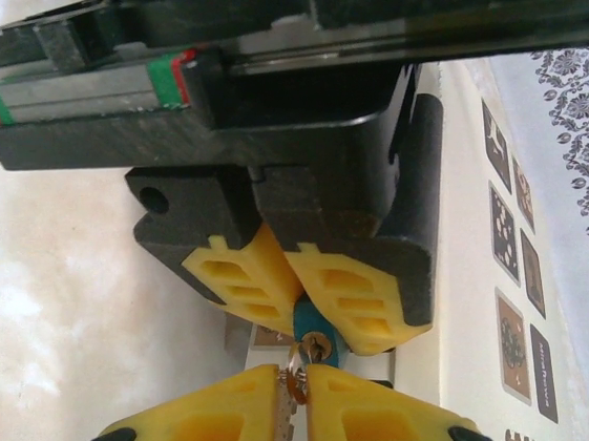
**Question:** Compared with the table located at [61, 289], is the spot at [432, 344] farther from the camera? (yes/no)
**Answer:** no

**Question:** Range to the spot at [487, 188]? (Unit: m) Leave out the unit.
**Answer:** 0.187

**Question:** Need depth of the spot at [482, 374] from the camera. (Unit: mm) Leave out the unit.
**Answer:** 140

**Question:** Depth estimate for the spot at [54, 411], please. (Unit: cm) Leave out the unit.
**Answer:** 14.8

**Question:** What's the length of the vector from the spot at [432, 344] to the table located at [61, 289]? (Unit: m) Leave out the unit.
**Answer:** 0.139

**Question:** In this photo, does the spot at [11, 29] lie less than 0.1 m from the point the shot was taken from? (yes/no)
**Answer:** yes

